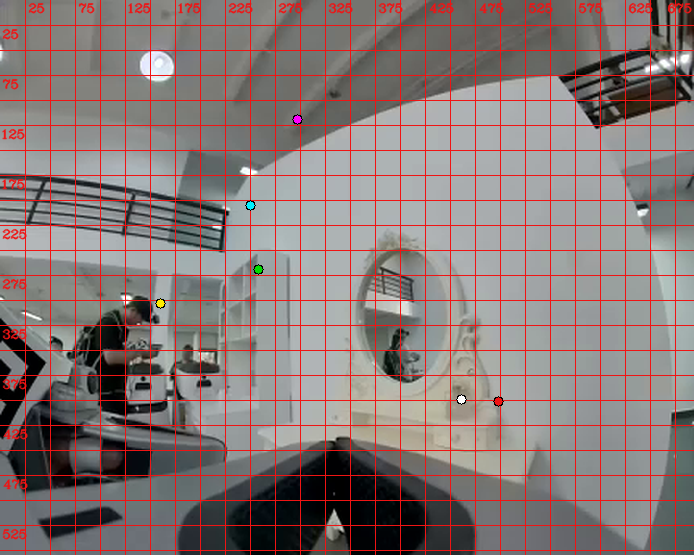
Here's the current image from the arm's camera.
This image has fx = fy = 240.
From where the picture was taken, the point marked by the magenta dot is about 4.65m away.
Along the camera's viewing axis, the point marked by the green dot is 1.71m out.
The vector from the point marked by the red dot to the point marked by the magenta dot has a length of 5.60m.
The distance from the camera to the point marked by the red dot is 0.66m.
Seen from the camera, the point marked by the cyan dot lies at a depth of 2.97m.
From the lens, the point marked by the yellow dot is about 2.82m away.
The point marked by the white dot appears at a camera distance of 0.65m.
